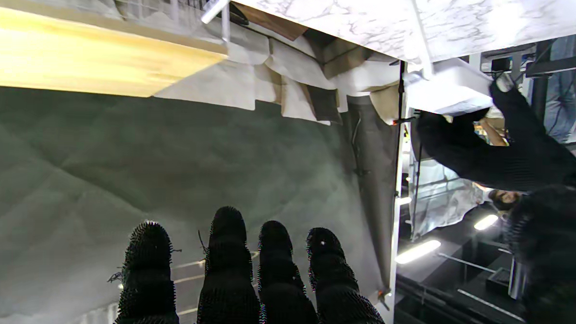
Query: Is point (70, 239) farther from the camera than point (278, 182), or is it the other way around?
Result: The more distant is point (278, 182).
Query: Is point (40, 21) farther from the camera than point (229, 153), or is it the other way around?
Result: The more distant is point (229, 153).
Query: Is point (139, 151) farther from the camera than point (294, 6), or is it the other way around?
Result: The more distant is point (139, 151).
